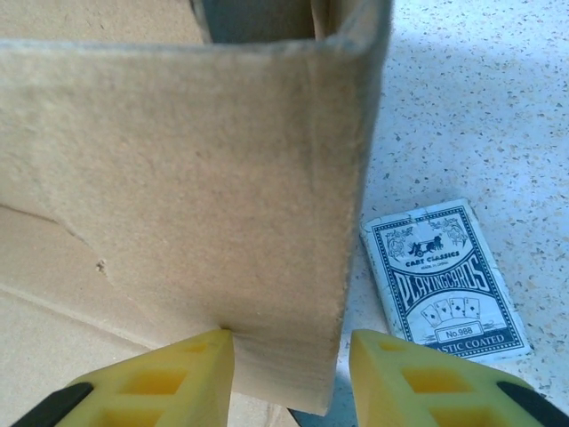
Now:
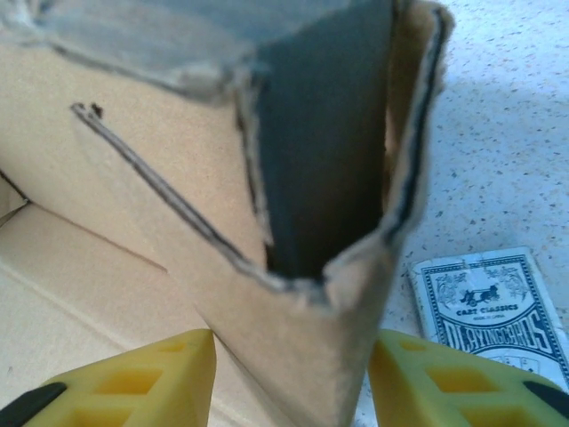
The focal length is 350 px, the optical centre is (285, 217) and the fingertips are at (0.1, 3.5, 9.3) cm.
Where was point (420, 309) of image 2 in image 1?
[373, 264]
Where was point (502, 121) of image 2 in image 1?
[439, 85]
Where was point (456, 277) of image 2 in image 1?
[404, 231]
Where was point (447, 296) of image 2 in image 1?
[396, 250]
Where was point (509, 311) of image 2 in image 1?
[452, 258]
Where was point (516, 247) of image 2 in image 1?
[456, 200]
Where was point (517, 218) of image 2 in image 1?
[456, 174]
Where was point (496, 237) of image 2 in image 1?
[438, 193]
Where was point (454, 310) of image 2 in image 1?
[403, 261]
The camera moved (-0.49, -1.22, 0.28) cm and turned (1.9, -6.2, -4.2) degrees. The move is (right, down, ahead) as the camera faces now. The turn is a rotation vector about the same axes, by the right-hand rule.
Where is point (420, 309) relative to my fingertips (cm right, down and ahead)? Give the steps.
Same point in image 1: (373, 264)
Lens distortion: small
With the camera's turn undone = (373, 264) rotated by (-1.9, 6.2, 4.2) degrees = (411, 286)
Shift in y = 286 - 309 = -23 px
Pixels from centre = 286 - 217 = 69 px
Depth = (focal length · move down - pixels from centre · move ahead) / shift = (350 · (-1.22) - 69 · 0.28) / (-23) = (-427 - 19.32) / (-23) = -446.32 / (-23) = 19.4 cm
Right of the camera ≈ 7.6 cm
Down from the camera ≈ 5.2 cm
From the fingertips = (right, down, depth) - fingertips = (7.6, 5.2, 19.4) - (0.1, 3.5, 9.3) = (7.5, 1.7, 10.1) cm
Would closing now pinch that exact spot? no
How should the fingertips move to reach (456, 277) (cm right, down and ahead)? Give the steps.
Same point in image 1: (404, 231)
Lens distortion: small
With the camera's turn undone = (404, 231) rotated by (-1.9, 6.2, 4.2) degrees = (446, 254)
Shift in y = 254 - 277 = -23 px
Pixels from centre = 254 - 217 = 37 px
Depth = (focal length · move down - pixels from centre · move ahead) / shift = (350 · (-1.22) - 37 · 0.28) / (-23) = (-427 - 10.36) / (-23) = -437.36 / (-23) = 19.0 cm
Right of the camera = (x - centre x) · depth / focal length = (456 - 285) · 19.0 / 350 = 9.3 cm
Down from the camera = (y - centre y) · depth / focal length = (277 - 217) · 19.0 / 350 = 3.3 cm
From the fingertips = (right, down, depth) - fingertips = (9.3, 3.3, 19.0) - (0.1, 3.5, 9.3) = (9.2, -0.2, 9.7) cm
Would closing now pinch that exact spot? no
